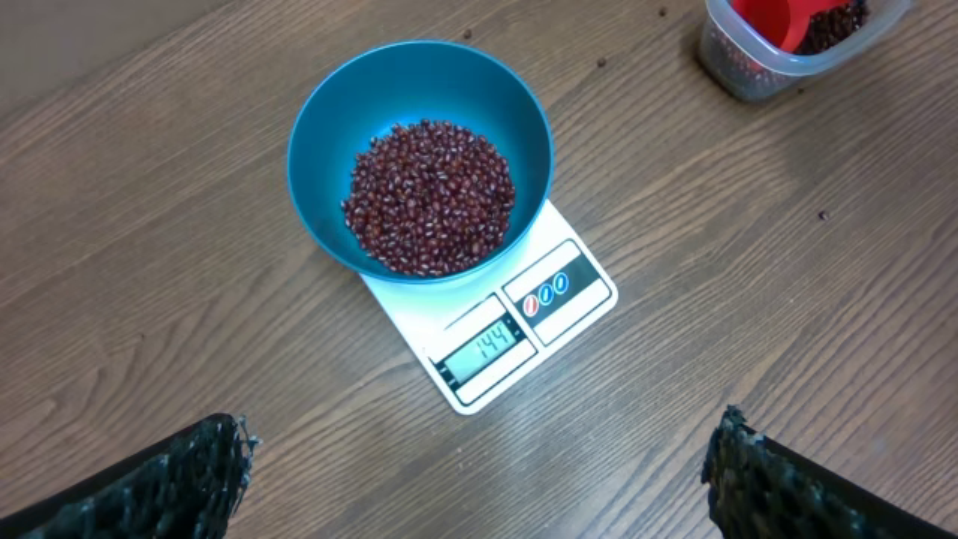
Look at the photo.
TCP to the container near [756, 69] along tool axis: 34 centimetres.
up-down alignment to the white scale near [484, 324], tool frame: 12 centimetres down.
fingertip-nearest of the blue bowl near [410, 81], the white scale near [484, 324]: The white scale.
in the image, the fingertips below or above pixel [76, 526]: Above.
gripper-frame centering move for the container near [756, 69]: 22 centimetres to the right, 5 centimetres up.
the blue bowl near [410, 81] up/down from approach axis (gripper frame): 4 centimetres up.
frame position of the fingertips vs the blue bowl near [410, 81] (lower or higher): Lower.
